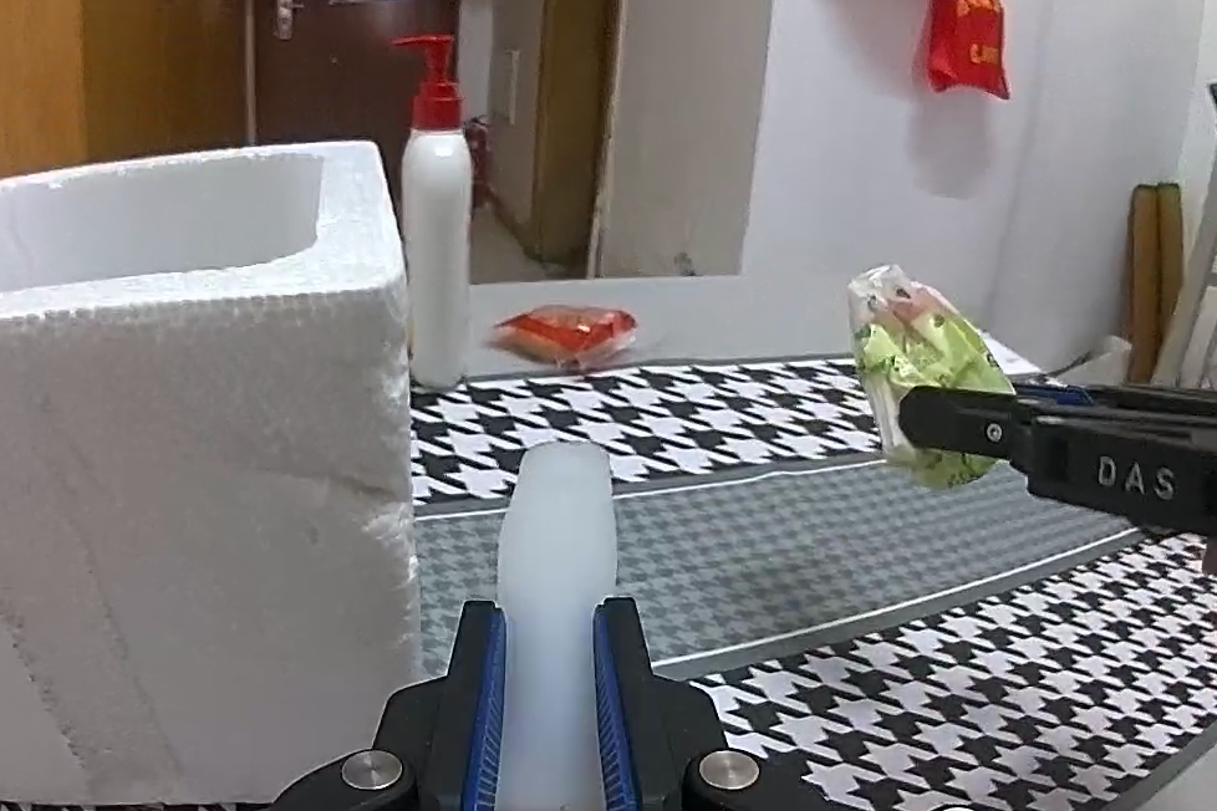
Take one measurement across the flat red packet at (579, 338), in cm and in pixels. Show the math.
True size ≈ 9.6 cm
Endpoints: (490, 338), (632, 338)
Size in the image = 632 − 490 = 142 px
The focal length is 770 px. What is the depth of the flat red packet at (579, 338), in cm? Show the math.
Distance = focal length × true size ÷ size in the image = 770 × 9.6 ÷ 142 = 52.1 cm
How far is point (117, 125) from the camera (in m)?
1.330
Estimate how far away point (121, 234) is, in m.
0.258
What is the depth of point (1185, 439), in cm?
12.4
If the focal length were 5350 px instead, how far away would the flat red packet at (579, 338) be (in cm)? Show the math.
Distance = focal length × true size ÷ size in the image = 5350 × 9.6 ÷ 142 = 361.7 cm
